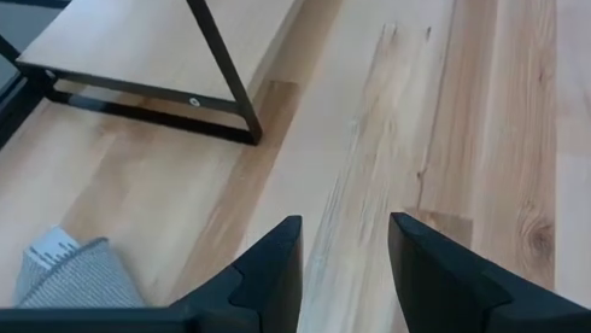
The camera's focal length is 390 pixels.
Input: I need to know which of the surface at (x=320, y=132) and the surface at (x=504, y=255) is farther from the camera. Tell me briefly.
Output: That's the surface at (x=320, y=132).
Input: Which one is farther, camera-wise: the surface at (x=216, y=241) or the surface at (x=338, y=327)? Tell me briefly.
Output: Probably the surface at (x=216, y=241).
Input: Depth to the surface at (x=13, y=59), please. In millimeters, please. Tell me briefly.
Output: Somewhere near 308 mm.
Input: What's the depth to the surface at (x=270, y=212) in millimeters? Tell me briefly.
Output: I'd say 250 mm.
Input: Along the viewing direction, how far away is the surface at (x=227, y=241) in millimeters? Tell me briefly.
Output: 245 mm from the camera.
